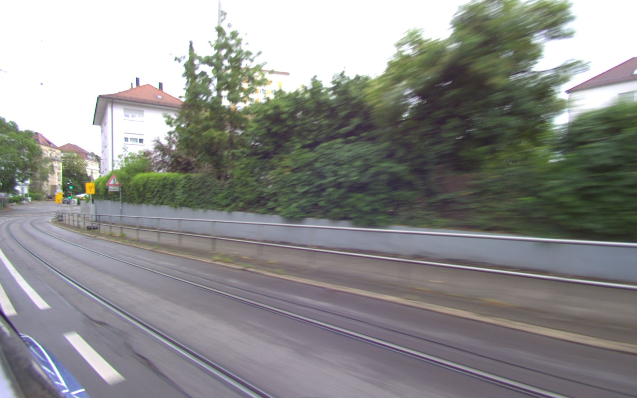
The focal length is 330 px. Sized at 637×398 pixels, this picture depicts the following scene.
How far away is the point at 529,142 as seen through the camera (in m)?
8.65

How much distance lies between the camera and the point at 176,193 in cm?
1574

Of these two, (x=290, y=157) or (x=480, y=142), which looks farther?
(x=290, y=157)

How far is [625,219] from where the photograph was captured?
5333 millimetres

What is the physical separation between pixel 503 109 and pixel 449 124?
104 centimetres

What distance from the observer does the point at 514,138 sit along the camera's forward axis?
7.20 metres

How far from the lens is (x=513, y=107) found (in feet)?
22.8

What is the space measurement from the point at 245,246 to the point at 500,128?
7.29 m

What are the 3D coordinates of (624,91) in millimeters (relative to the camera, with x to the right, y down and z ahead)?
(5838, -1949, 6208)

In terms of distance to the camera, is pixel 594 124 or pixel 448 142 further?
pixel 448 142

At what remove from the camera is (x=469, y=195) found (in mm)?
7092

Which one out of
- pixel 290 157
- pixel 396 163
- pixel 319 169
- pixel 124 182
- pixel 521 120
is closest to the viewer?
pixel 521 120

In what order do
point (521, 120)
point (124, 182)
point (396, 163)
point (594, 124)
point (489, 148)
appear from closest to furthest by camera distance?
point (594, 124), point (521, 120), point (489, 148), point (396, 163), point (124, 182)

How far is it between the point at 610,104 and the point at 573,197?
1.72 metres

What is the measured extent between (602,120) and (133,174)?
70.2 feet

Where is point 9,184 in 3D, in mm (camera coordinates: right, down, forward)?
(-56499, -2326, 61582)

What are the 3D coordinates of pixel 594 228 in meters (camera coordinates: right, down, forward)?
(4.82, 0.50, 5.67)

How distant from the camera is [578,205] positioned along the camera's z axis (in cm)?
574

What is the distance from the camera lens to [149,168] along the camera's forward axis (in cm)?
1991

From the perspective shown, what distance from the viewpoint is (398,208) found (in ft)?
31.0

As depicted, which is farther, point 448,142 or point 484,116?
point 448,142

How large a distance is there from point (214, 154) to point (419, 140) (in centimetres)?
911

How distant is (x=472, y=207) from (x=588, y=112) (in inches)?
101
